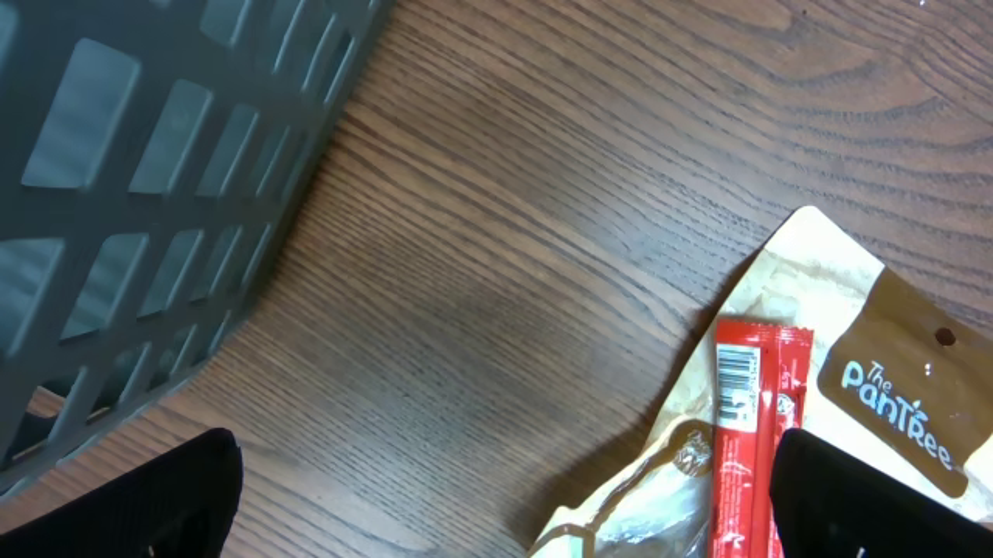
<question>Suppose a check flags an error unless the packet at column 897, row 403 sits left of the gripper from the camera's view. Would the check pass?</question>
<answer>No</answer>
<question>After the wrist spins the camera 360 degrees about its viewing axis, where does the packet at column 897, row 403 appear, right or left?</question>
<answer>Right</answer>
